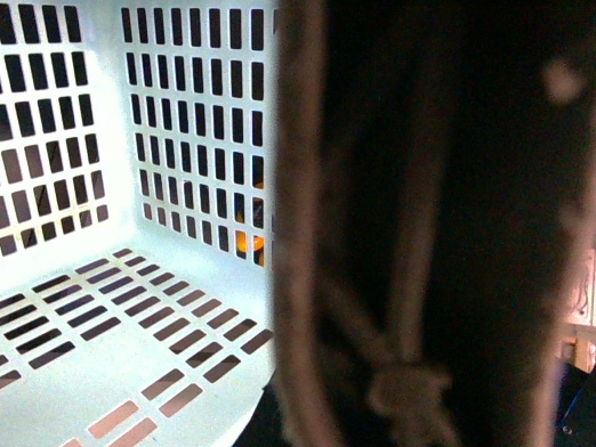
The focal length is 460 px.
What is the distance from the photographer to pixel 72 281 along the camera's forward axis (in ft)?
0.885

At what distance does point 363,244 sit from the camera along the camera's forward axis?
0.040 metres

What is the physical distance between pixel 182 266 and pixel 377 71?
0.843 ft

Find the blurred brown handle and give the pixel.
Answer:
(443, 232)

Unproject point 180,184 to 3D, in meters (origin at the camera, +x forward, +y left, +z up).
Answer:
(0.271, 0.070, 0.023)

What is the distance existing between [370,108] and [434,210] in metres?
0.010

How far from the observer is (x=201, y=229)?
276 mm

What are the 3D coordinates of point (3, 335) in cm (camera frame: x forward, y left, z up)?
(22.9, 15.0, -5.7)

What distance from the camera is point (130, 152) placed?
28.2cm

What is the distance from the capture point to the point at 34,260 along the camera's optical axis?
262 mm

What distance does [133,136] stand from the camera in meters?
0.279

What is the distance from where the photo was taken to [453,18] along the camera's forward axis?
35 mm

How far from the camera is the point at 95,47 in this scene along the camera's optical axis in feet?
0.836

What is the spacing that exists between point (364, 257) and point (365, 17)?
0.066 ft
